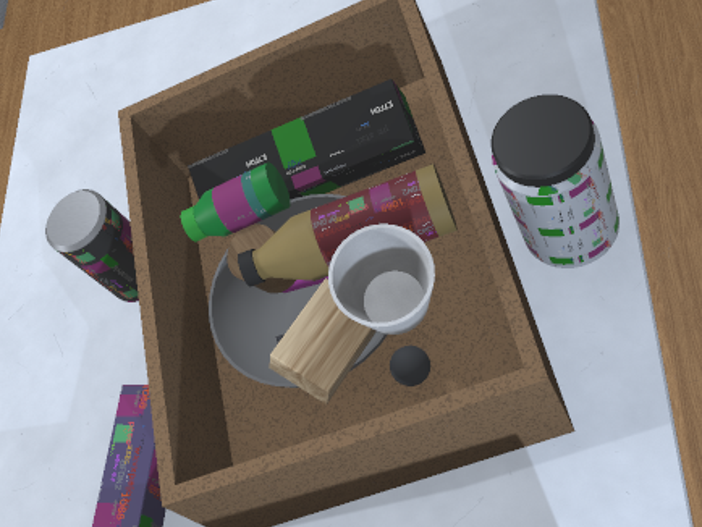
- Please report the distance between the lens and the block located at (321, 346). (Unit: mm) Answer in a sentence.
- The block located at (321, 346) lies at roughly 767 millimeters from the camera.
- Find the depth of the box located at (126, 503). (Unit: mm) Answer in a sentence.
- The distance from the camera to the box located at (126, 503) is 825 millimeters.
- How far are the can located at (96, 241) and the jar located at (555, 180) from each other (mm)? Answer in a sentence.
- Taking depth into account, the can located at (96, 241) and the jar located at (555, 180) are 416 millimeters apart.
